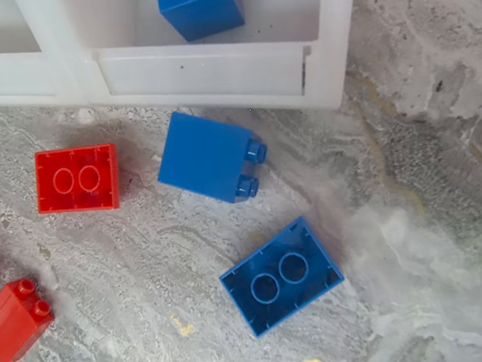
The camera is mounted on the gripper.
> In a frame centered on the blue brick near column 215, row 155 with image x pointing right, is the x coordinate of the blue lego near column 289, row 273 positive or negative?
positive
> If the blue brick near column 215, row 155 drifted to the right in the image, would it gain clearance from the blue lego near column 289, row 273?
no
